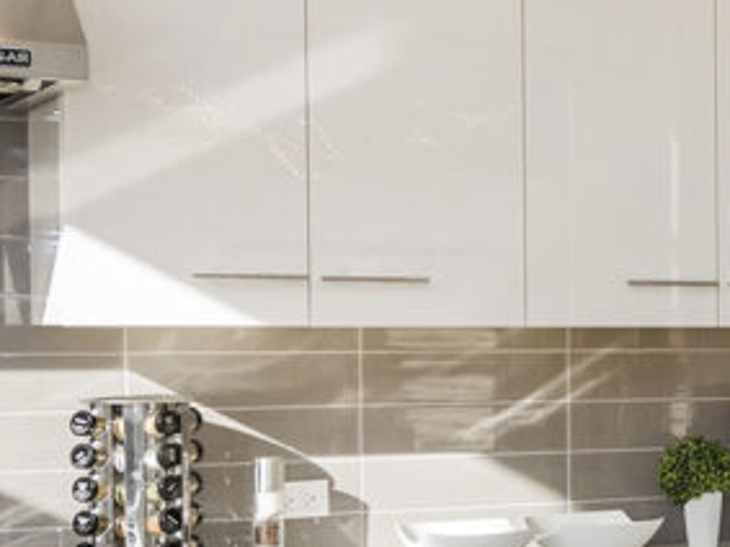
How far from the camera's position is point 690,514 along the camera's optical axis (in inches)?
159

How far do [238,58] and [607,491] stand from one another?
1206 mm

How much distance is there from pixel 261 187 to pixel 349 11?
332mm

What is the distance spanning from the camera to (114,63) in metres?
3.45

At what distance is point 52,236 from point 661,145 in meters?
1.07

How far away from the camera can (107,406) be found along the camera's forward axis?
3584 mm

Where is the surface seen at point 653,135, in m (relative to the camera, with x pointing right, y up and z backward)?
(0.52, 0.25, -3.80)

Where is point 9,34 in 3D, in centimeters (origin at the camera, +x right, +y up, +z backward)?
(-50, 34, -320)

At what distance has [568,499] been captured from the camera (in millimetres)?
4123

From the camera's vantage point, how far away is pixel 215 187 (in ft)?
11.5

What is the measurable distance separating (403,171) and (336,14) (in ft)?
0.93

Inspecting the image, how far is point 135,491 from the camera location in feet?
11.8

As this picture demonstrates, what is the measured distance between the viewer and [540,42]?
12.2 feet

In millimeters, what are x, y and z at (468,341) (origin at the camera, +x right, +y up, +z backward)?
(195, -129, -4043)

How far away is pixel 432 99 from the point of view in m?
3.65

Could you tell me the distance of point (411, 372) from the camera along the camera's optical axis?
4008mm
